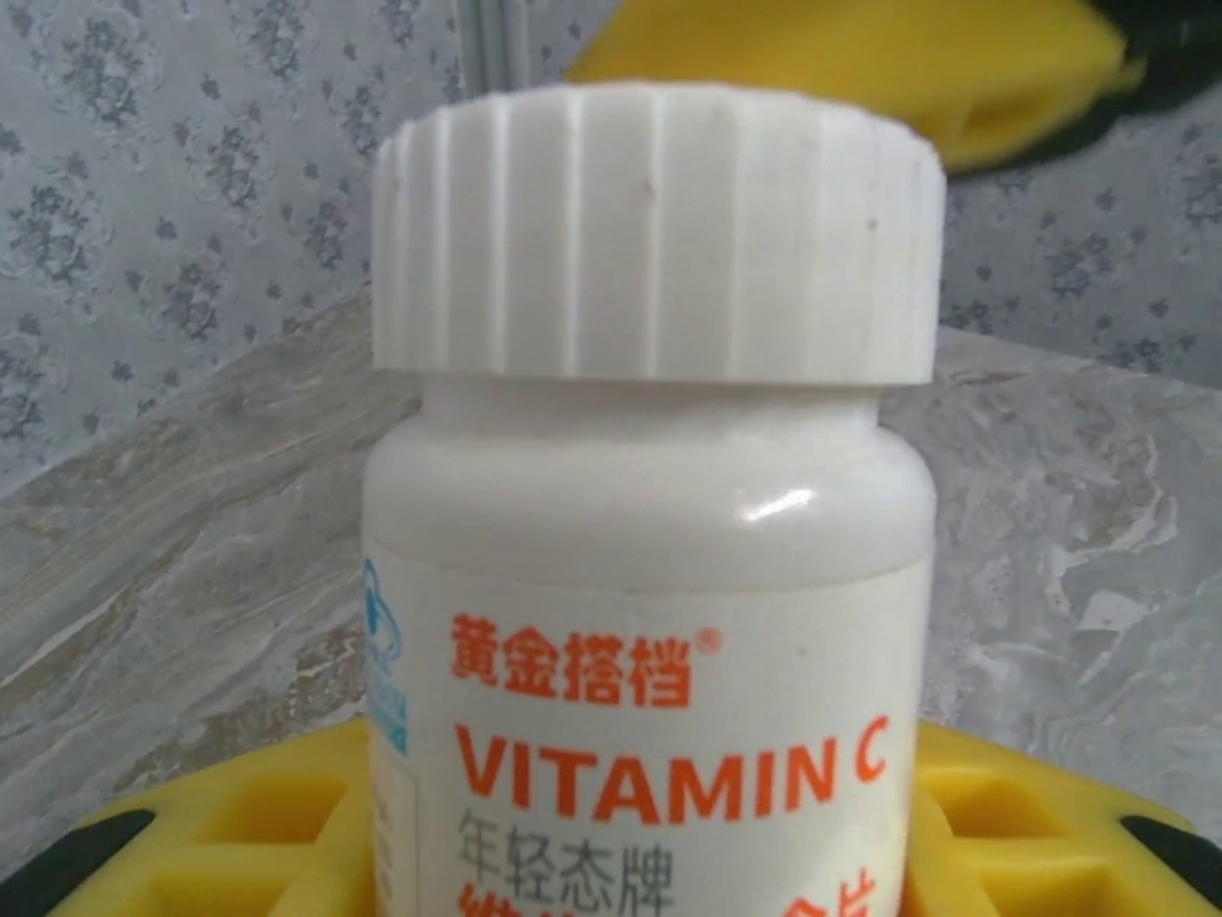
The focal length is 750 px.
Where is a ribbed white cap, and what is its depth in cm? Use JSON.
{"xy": [631, 230], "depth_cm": 3.9}
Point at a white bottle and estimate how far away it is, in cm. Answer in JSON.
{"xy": [652, 524], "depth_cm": 4.1}
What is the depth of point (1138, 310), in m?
0.519
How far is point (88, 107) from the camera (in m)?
0.380
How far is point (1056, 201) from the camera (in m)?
0.501
